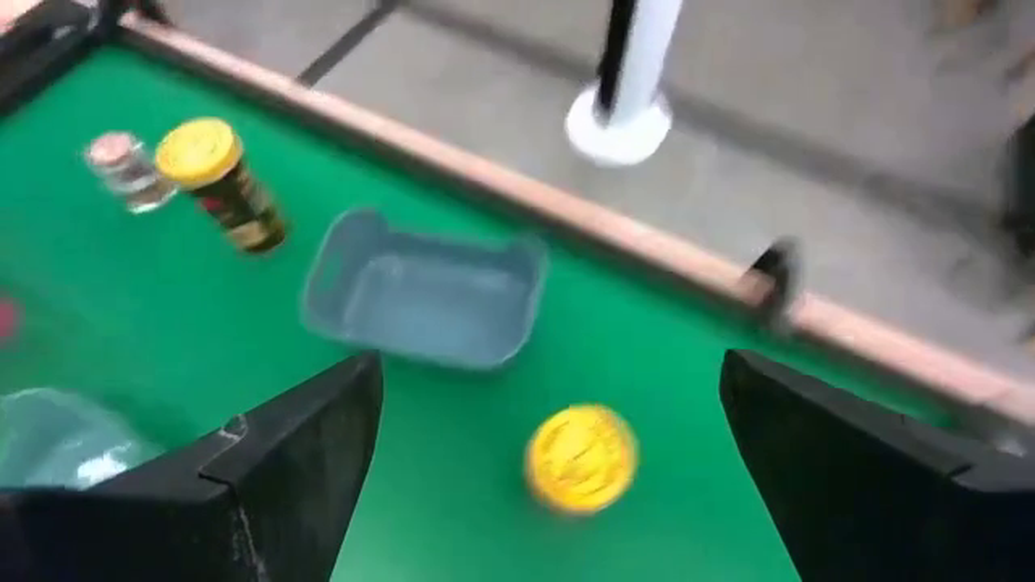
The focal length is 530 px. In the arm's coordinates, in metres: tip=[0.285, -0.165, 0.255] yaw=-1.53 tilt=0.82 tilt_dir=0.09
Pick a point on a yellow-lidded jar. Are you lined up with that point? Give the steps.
Yellow-lidded jar: pixel (578, 458)
Where the gripper would land if lowered vertically: (557, 476)
Error right in the image ~ 0.011 m
Error up in the image ~ 0.009 m
Image right, in the arm's axes = (cos(yaw), sin(yaw)) = (cos(-1.53), sin(-1.53)) = (0.041, -0.999)
Image up, in the arm's axes = (-sin(yaw), cos(yaw)) = (0.999, 0.041)
Move = error right * image right + error up * image up = 0.011 * (0.041, -0.999) + 0.009 * (0.999, 0.041) = (0.009, -0.011) m
Target = tip + move = (0.285, -0.165) + (0.009, -0.011) = (0.294, -0.176) m
Distance to move = sqrt(0.009**2 + (-0.011)**2) = 0.014 m
Lined up (within 0.02 m)? 0.014 < 0.02, so yes
